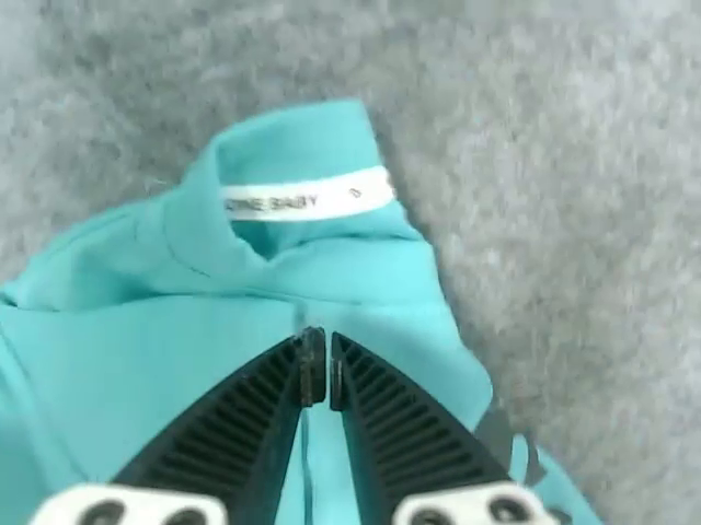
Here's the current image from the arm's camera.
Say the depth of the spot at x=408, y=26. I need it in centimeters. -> about 14.4cm
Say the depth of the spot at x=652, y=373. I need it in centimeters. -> about 17.7cm
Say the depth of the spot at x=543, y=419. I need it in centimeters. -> about 17.7cm
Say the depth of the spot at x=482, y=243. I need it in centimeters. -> about 16.1cm
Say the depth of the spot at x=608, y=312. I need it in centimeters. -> about 17.1cm
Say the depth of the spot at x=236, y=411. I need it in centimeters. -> about 9.7cm
